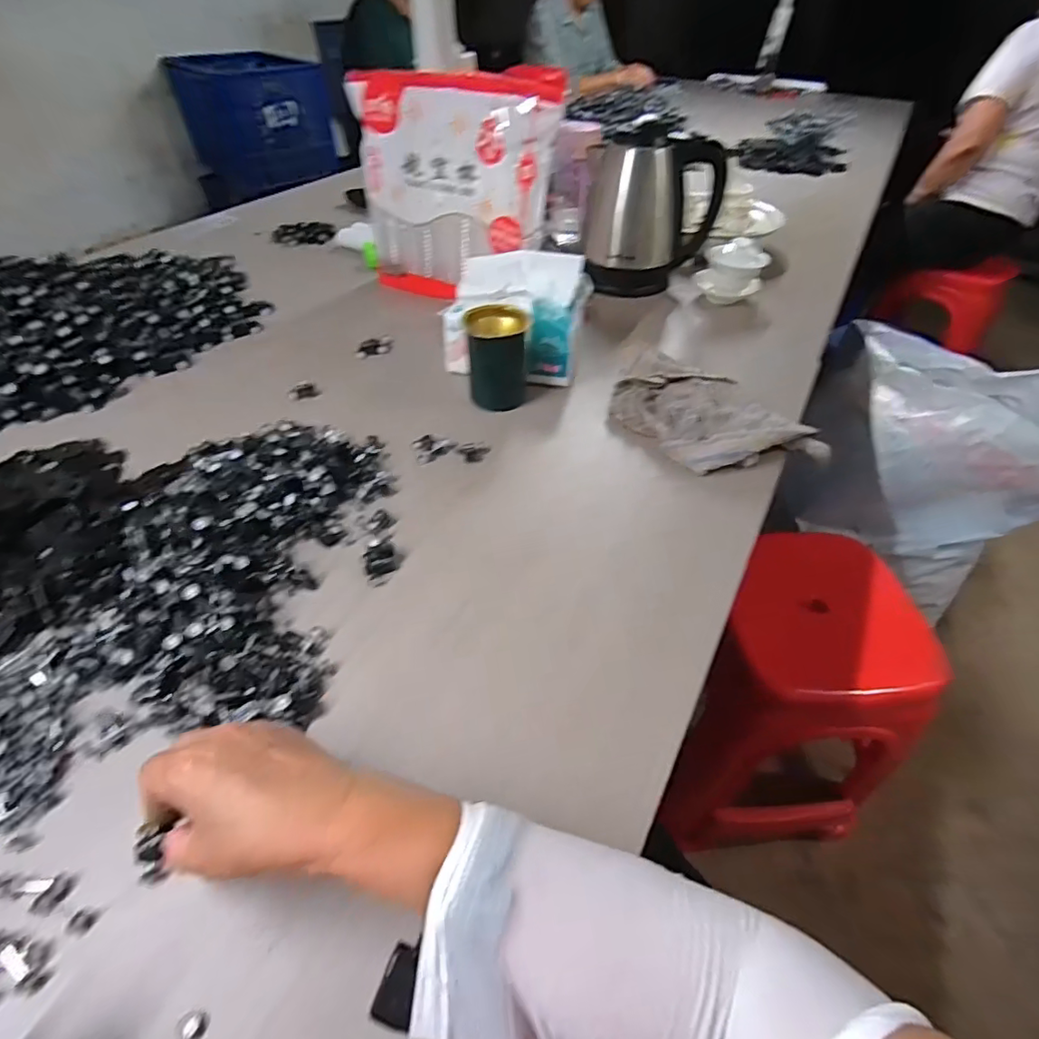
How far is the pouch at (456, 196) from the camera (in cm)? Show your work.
Edges: (451, 71), (451, 298)
Physical span ≈ 33.1 cm
Span in the image = 298 - 71 = 227 px
Focal length ≈ 540 px
Distance = focal length · physical span / span in the image = 540 · 33.1 / 227 = 78.7 cm
